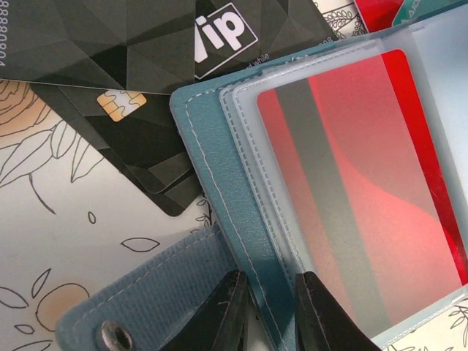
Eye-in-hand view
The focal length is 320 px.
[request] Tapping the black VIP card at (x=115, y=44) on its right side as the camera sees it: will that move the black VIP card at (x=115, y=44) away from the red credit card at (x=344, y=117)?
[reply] yes
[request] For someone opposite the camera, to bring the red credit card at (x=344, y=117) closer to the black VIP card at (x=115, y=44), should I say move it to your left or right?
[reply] right
